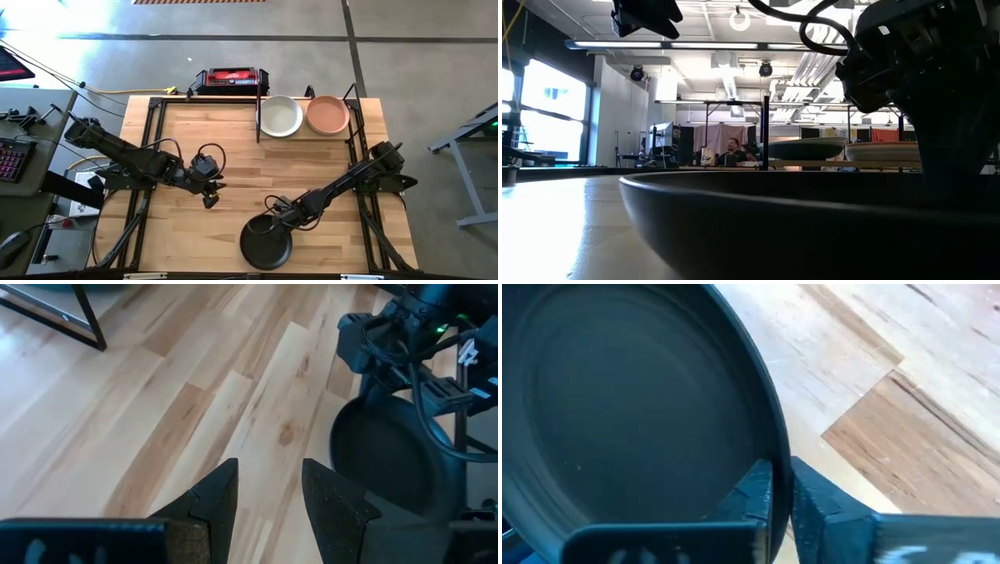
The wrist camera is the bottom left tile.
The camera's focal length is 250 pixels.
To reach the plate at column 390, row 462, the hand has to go right.
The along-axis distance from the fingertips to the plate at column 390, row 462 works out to 22 centimetres.
